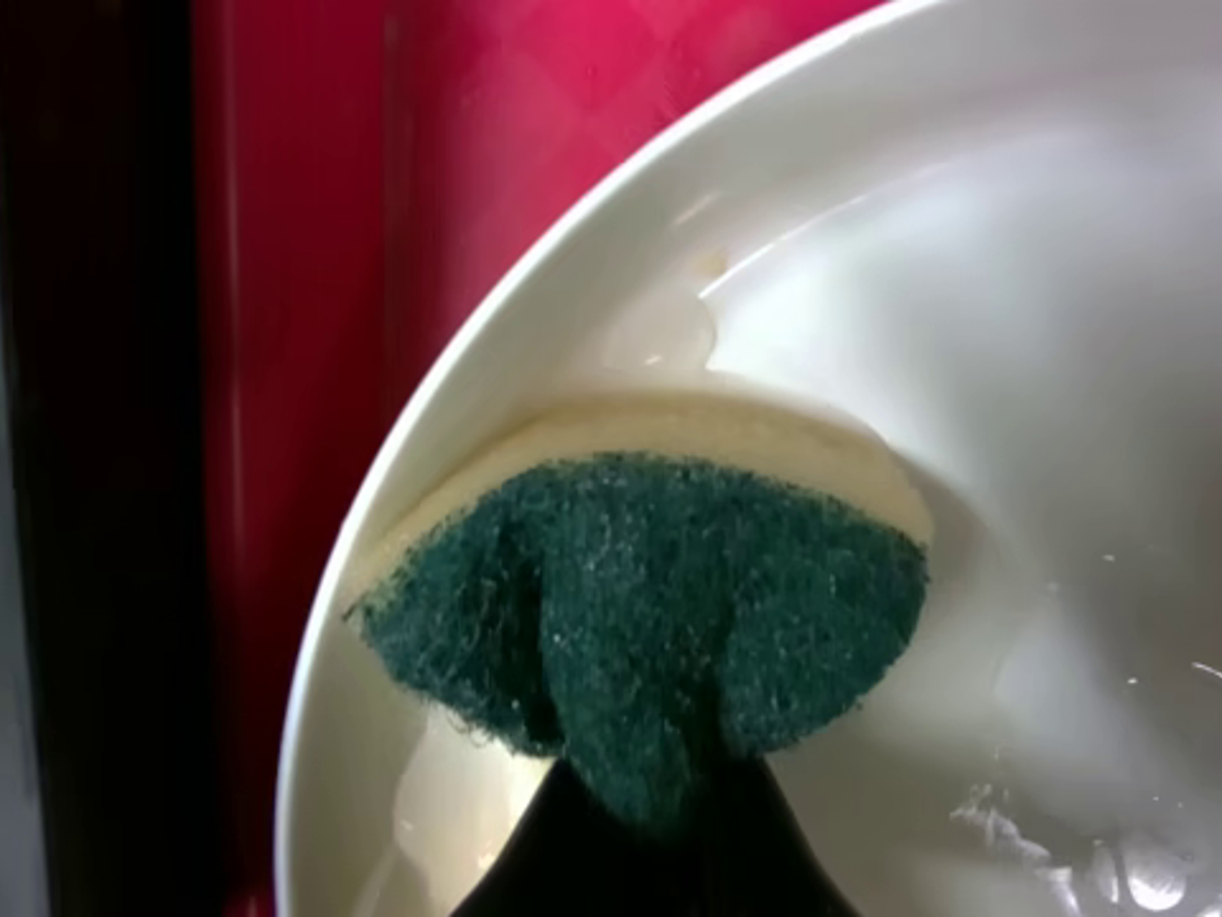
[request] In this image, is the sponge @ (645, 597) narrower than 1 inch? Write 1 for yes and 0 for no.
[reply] 0
